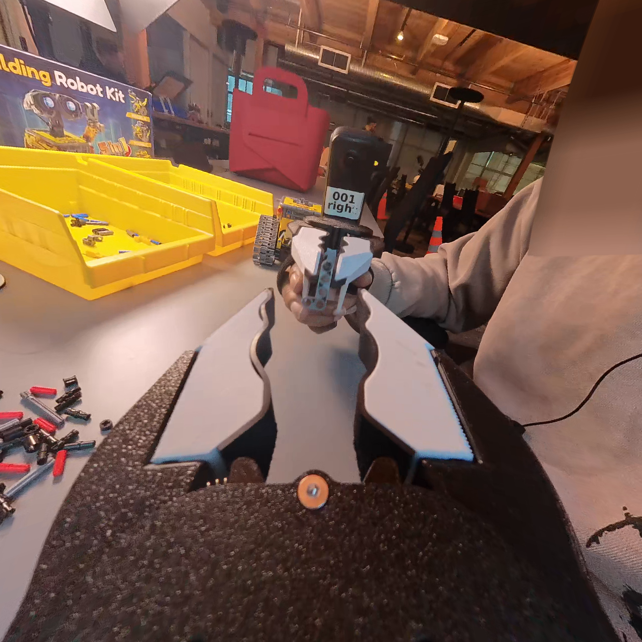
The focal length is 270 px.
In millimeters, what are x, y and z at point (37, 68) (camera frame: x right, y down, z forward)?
(-439, -393, 418)

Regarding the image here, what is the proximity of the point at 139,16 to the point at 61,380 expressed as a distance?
2.187 feet

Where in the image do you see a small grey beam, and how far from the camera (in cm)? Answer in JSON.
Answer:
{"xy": [322, 278], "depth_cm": 16.9}

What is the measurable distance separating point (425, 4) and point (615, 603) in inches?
174.57

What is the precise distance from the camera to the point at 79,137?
1.615 feet

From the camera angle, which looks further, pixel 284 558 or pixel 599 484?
pixel 599 484

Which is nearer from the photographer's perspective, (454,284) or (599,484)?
(599,484)

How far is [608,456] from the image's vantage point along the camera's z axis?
164 millimetres

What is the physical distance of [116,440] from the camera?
2.54 inches

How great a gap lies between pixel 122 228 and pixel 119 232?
14mm

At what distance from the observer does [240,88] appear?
4.52 meters

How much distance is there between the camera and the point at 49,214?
9.89 inches

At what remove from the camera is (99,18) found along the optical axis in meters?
0.48

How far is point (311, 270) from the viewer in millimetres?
172

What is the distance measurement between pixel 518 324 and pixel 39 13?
83.7cm

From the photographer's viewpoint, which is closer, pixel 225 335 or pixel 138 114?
pixel 225 335

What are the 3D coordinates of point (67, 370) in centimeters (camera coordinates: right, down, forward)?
(-21.7, 4.2, 23.0)

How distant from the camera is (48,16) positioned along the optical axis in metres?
0.44
